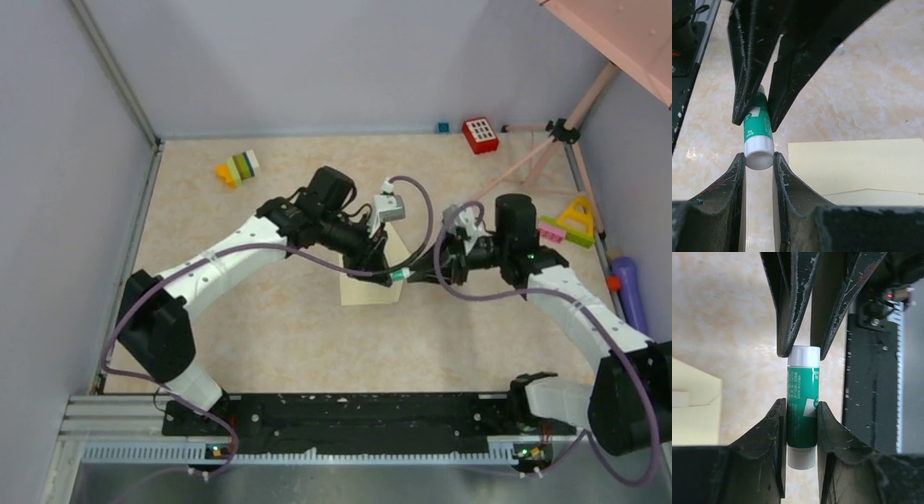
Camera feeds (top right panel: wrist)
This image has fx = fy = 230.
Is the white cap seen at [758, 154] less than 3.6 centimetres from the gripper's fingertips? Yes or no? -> Yes.
